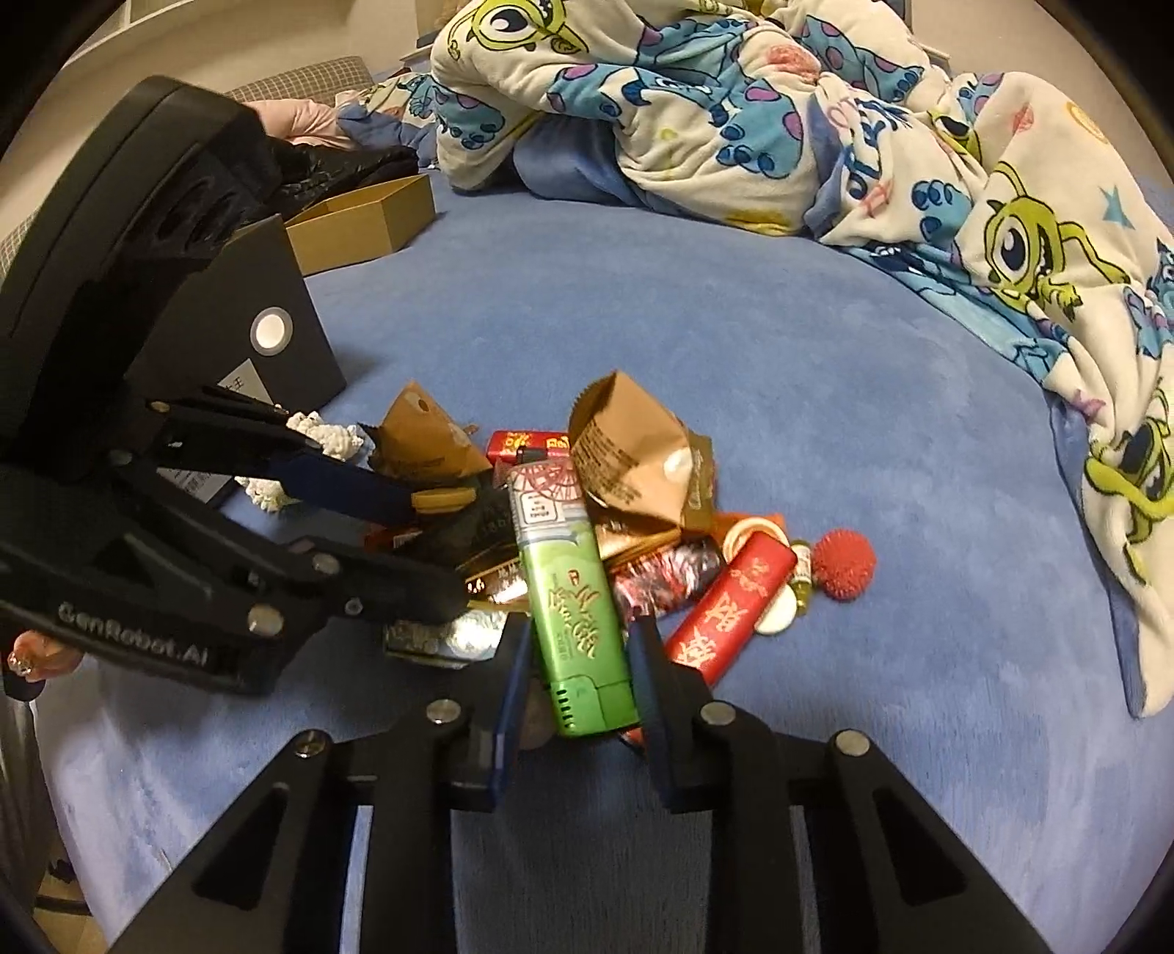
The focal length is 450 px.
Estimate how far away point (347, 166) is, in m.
0.745
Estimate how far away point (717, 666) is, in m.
0.119
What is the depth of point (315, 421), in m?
0.206
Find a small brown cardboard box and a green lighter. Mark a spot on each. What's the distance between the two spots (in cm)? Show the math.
Small brown cardboard box: at (368, 223), depth ~ 42.5 cm
Green lighter: at (572, 607), depth ~ 11.8 cm
Difference in the image plane ~ 44.9 cm
Depth difference = 42.5 - 11.8 = 30.7 cm
Distance = sqrt(difference in the image plane**2 + depth difference**2) = sqrt(44.9**2 + 30.7**2) = 54.4 cm
